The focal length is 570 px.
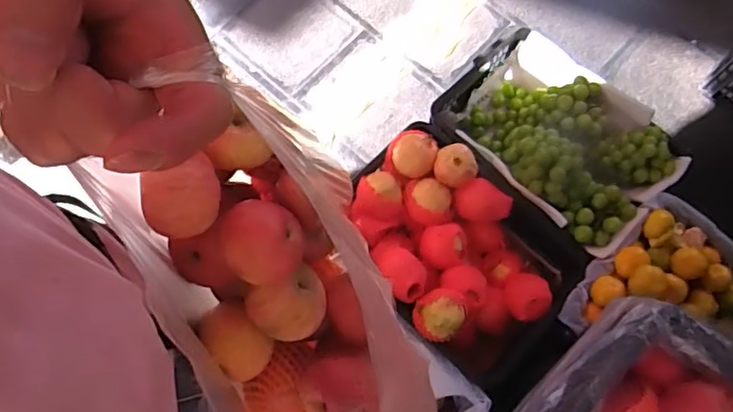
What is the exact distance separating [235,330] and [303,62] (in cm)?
124.1

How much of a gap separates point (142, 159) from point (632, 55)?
68.22 inches

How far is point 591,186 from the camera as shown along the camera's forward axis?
1.181m

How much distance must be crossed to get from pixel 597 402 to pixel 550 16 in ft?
4.035

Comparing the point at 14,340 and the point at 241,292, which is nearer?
the point at 14,340

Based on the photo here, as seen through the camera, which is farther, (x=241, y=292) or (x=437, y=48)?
(x=437, y=48)

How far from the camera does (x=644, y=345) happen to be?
738 mm

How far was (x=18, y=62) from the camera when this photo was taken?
160 millimetres

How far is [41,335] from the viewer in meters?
0.277

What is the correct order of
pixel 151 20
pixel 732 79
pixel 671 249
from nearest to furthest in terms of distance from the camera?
pixel 151 20
pixel 671 249
pixel 732 79

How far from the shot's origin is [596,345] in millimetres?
774

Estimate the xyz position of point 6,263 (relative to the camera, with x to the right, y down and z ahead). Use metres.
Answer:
(-0.171, 0.027, 0.272)

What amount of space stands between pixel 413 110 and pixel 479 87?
0.225 meters

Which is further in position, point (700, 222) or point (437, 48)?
point (437, 48)

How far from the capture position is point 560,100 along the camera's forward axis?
4.122 feet

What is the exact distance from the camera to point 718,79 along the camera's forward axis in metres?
1.508

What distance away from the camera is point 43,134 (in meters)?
0.184

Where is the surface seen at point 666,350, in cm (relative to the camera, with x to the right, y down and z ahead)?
(39.6, 19.0, 75.6)

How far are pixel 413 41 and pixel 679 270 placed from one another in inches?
35.80

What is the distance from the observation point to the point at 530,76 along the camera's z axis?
1.365 metres

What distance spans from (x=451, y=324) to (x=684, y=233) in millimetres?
516

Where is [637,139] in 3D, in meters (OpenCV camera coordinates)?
(0.578, -0.143, 1.224)

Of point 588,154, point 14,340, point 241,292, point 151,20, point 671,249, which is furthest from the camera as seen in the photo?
point 588,154
